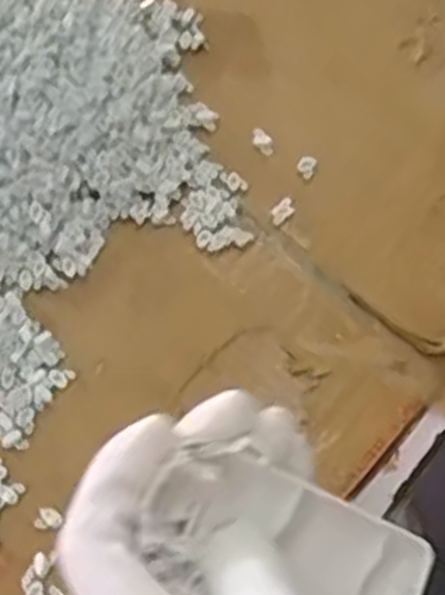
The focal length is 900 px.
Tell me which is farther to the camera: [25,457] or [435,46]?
[435,46]

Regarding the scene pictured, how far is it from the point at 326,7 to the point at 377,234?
13.5 cm

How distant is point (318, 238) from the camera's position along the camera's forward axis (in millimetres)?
417

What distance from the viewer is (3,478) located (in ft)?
1.18

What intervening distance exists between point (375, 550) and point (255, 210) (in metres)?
0.18

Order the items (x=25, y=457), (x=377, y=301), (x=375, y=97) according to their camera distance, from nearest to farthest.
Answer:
(x=25, y=457)
(x=377, y=301)
(x=375, y=97)

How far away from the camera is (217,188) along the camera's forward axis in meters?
0.42

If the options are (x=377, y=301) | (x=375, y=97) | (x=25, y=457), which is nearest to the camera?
(x=25, y=457)

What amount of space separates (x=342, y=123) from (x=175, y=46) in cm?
9.1

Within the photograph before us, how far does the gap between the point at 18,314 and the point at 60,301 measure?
0.062 feet

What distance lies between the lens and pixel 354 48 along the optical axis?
470mm

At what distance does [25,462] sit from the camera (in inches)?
14.37

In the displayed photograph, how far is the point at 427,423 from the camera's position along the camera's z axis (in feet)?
1.27

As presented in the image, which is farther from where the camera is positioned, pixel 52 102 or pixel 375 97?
pixel 375 97

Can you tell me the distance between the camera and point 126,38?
44.7 cm

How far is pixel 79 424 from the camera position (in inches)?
14.76

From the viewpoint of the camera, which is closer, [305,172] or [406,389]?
[406,389]

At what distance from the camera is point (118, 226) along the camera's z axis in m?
0.41

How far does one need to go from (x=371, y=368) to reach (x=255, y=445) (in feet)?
0.43

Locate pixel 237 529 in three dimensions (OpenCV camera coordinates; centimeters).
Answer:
(0.5, 7.2, 27.5)

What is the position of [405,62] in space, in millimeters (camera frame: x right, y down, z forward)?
(91, -117, 464)

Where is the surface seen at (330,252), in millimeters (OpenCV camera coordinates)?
(49, -20, 415)

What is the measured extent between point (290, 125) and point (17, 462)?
0.676 ft
